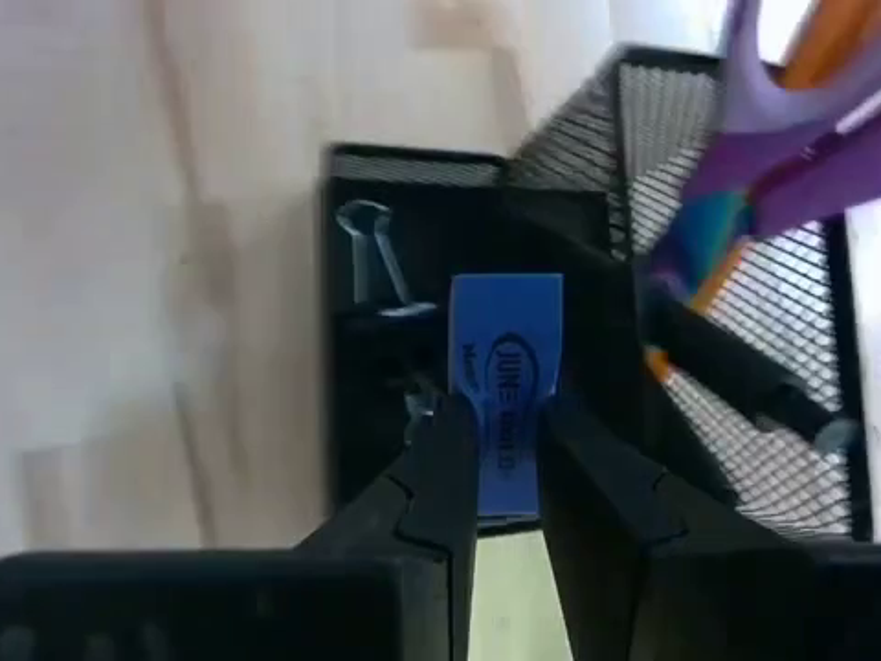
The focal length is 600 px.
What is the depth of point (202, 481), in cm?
18.0
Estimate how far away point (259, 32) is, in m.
0.194
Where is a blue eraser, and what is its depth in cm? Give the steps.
Position in the image: (505, 305)
Opposite edges: (500, 515), (507, 275)
Size in the image = √((507 − 500)² + (515 − 275)²) = 240 px
Physical size ≈ 3.9 cm
Distance from the camera = focal length × physical size ÷ size in the image = 600 × 3.9 ÷ 240 = 9.8 cm
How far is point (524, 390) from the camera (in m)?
0.099
